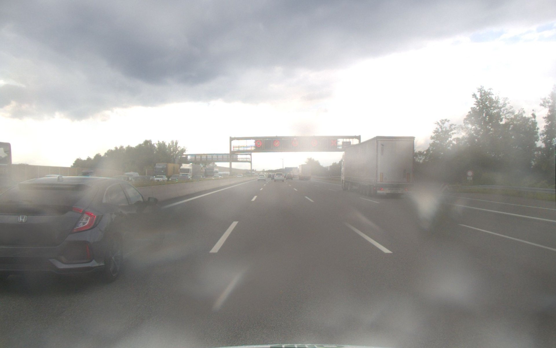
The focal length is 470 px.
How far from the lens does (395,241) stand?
10.8 m

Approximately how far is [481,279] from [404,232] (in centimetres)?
586

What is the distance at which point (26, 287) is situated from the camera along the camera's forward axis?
4240mm

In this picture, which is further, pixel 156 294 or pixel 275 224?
pixel 275 224

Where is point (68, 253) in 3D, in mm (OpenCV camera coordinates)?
(-2293, 842, 4999)

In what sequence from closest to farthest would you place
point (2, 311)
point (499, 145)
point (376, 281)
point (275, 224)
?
point (2, 311) < point (376, 281) < point (275, 224) < point (499, 145)

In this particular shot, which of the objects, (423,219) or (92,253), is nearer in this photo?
(92,253)

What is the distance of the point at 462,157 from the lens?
68.7 meters

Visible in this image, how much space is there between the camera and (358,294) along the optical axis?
6049 mm

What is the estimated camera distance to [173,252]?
9157mm

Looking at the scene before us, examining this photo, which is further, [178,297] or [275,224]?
[275,224]

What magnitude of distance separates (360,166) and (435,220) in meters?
21.7

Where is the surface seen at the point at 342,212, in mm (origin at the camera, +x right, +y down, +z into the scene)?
(2498, 1631, 19557)

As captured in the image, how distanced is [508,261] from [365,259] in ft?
8.61

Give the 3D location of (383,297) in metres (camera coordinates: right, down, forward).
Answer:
(1.27, 1.52, 5.93)

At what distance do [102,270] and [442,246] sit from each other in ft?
23.9

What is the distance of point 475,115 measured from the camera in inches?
2594

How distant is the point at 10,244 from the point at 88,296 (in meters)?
1.89

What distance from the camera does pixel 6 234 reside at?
426 cm

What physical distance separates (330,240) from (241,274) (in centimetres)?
405

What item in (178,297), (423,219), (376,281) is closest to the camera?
(178,297)

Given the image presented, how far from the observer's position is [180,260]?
325 inches

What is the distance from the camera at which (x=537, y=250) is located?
9.90m
